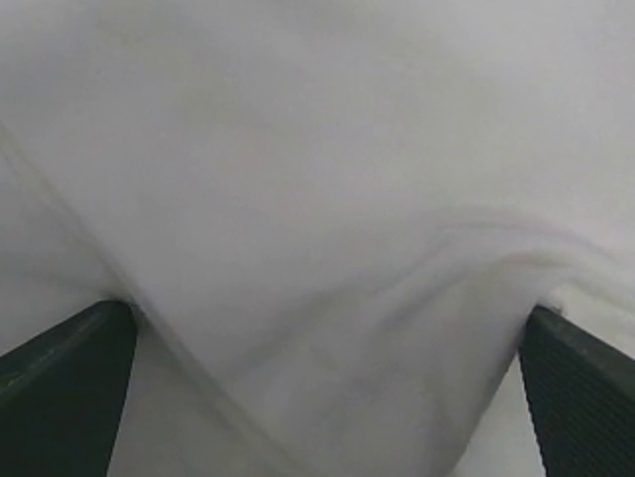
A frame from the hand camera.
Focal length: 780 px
- please estimate depth for the point at 626,185
- 6.3 in or so.
- How far into the scene is the point at 632,8, counting from the camera?
- It's 6.1 in away.
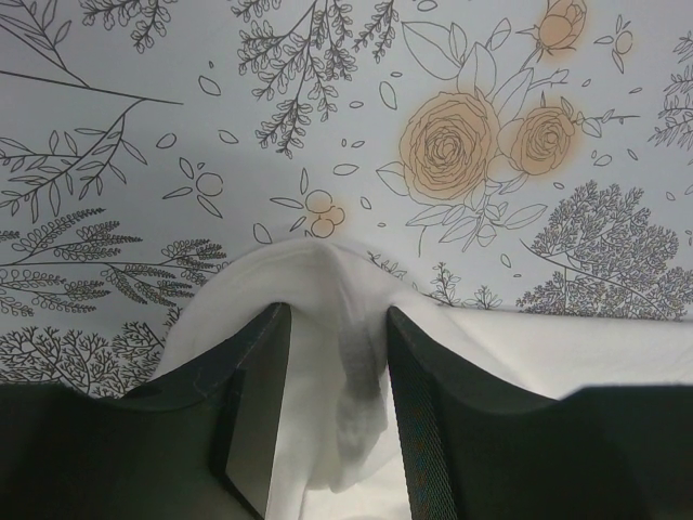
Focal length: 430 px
- please estimate depth for the point at 74,325
- 5.6 in or so.
- How far into the scene is the point at 79,103, counting from the camera?
- It's 4.6 in away.
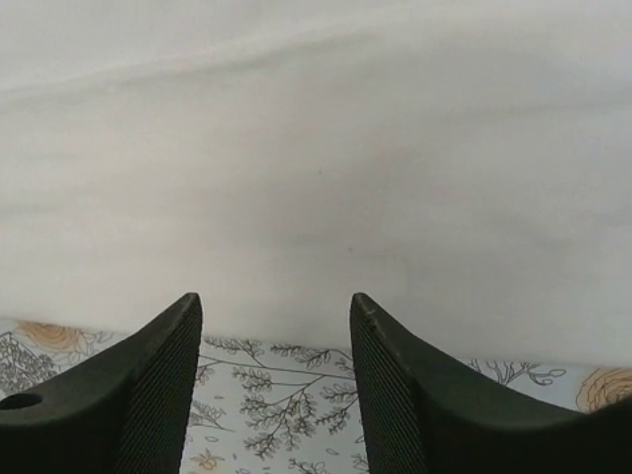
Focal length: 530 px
- please estimate depth for the point at 257,135
- 7.6 in or so.
- How far into the scene is the point at 34,172, counting from the camera?
- It's 8.7 in away.
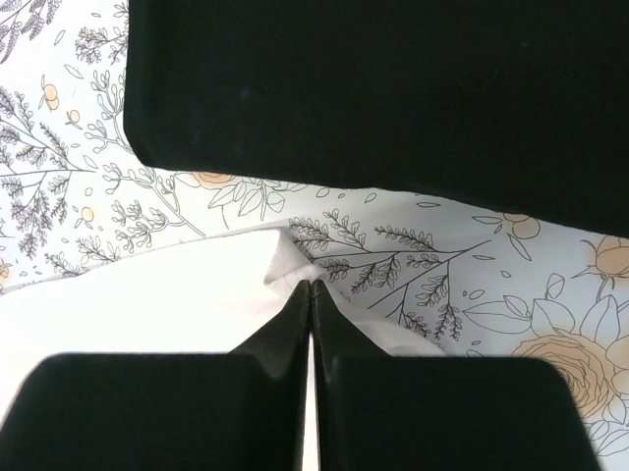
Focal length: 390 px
- please estimate depth for the point at 270,295
- 7.7 in or so.
- How far into the scene is the point at 151,54, counting from the camera?
- It's 5.8 in away.
